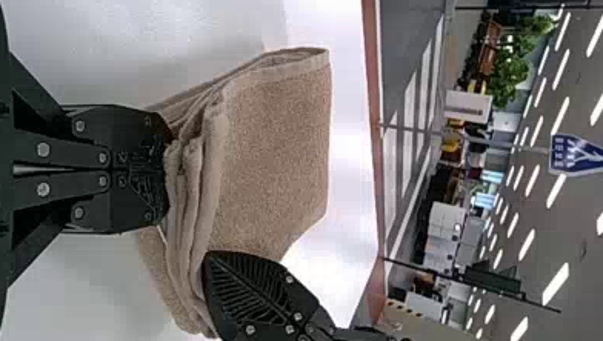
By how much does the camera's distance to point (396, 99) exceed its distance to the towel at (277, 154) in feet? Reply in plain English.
Measured from the camera, point (396, 99) sits behind the towel at (277, 154) by 11.9 ft.
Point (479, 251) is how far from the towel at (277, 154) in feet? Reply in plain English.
The straight-line distance between the towel at (277, 154) and point (479, 251) is 30.4 ft.
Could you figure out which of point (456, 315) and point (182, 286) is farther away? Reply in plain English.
Of point (456, 315) and point (182, 286), the one sitting further away is point (456, 315).
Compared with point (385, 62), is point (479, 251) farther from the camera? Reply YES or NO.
YES.
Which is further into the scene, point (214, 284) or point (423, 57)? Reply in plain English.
Of point (214, 284) and point (423, 57), the more distant from the viewpoint is point (423, 57).
